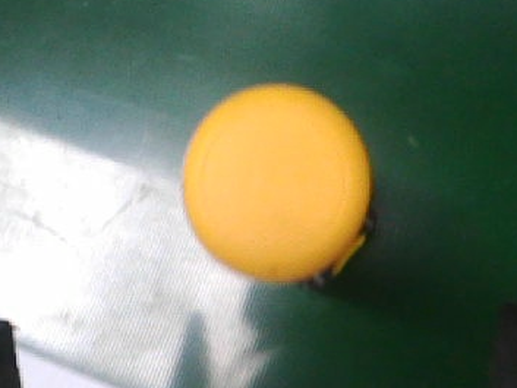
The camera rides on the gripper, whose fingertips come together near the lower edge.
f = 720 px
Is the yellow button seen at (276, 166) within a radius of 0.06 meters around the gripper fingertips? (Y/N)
Y.
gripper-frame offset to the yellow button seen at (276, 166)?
0.001 meters right, then 0.027 meters up, then 0.023 meters forward.
